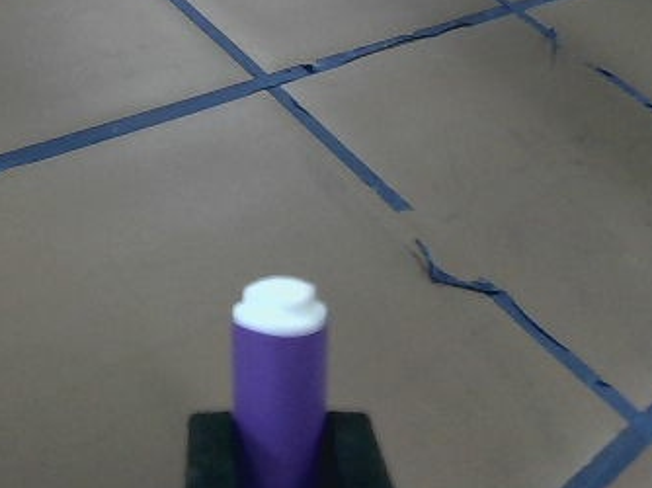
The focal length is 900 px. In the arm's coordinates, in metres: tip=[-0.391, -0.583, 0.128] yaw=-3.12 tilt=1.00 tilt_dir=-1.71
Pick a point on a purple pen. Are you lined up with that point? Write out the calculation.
Purple pen: pixel (280, 317)
Where the gripper would land if it went straight down: (287, 461)
Gap right in the picture ≈ -0.011 m
Gap up in the picture ≈ 0.003 m
Picture right, in the arm's axes = (cos(yaw), sin(yaw)) = (cos(-3.12), sin(-3.12)) = (-1.000, -0.022)
Picture up, in the arm's axes = (-sin(yaw), cos(yaw)) = (0.022, -1.000)
Move = gap right · picture right + gap up · picture up = -0.011 · (-1.000, -0.022) + 0.003 · (0.022, -1.000) = (0.011, -0.003) m
Goal = tip + move = (-0.391, -0.583) + (0.011, -0.003) = (-0.380, -0.586) m
Distance to move = √(0.011² + (-0.003)²) = 0.011 m
Lined up (within 0.02 m)? 0.011 < 0.02, so yes
